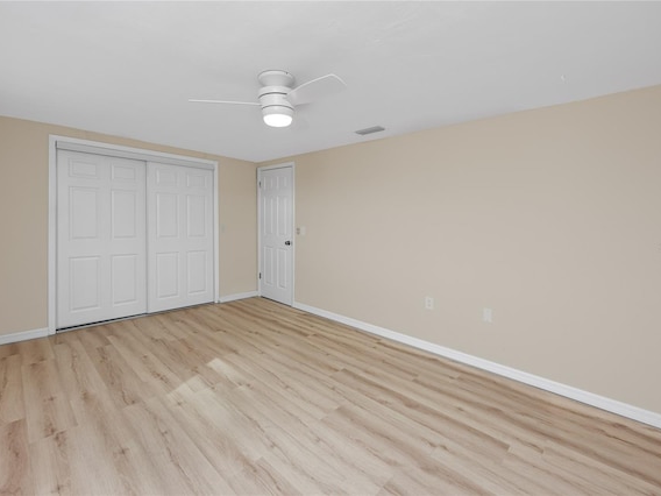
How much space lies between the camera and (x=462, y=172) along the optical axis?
298 cm

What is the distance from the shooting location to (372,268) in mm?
3770

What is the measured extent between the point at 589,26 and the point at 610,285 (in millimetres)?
1698

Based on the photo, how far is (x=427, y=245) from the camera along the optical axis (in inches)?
129

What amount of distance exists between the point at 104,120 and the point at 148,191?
1.16 m

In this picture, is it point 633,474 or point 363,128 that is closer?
point 633,474

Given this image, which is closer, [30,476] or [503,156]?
[30,476]

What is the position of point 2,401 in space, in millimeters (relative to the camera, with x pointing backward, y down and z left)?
(-2221, 1070, 2292)

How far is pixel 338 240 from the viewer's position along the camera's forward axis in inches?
163

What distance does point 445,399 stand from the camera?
2.37 m

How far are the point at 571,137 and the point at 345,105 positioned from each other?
174 centimetres

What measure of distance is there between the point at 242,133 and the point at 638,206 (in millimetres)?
3457

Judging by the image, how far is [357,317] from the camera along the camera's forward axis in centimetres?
393

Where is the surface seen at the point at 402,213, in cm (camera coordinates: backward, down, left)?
(-346, -37, -77)

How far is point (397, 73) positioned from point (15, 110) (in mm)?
3423

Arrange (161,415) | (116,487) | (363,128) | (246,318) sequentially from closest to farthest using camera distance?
(116,487), (161,415), (363,128), (246,318)

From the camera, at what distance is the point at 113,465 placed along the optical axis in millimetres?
1671

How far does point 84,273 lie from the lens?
12.2 ft

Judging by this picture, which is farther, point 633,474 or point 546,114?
point 546,114

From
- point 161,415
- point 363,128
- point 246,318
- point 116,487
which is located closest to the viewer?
point 116,487

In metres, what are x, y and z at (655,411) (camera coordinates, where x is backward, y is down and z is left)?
(-2.13, 1.08, -2.15)

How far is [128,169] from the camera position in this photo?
4.01 metres

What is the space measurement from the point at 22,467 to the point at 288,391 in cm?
150
